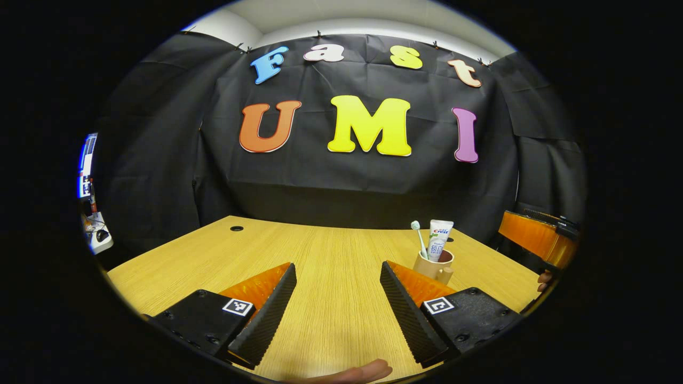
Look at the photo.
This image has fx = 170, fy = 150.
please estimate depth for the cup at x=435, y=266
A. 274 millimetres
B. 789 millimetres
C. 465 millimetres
A

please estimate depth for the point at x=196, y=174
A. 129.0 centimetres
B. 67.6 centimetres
B

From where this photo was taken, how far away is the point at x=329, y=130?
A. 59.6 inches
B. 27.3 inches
B

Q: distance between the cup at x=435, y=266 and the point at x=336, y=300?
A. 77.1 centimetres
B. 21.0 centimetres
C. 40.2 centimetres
B

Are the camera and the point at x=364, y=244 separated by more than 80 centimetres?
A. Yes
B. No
B

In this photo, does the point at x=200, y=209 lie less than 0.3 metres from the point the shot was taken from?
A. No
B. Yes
A

